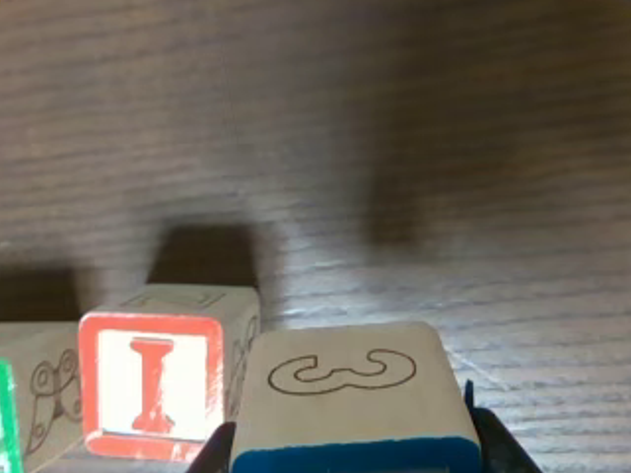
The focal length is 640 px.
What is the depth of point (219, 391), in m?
0.128
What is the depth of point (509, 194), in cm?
14.5
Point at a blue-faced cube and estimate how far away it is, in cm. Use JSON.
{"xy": [357, 456], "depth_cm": 7.2}
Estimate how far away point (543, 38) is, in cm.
13.9
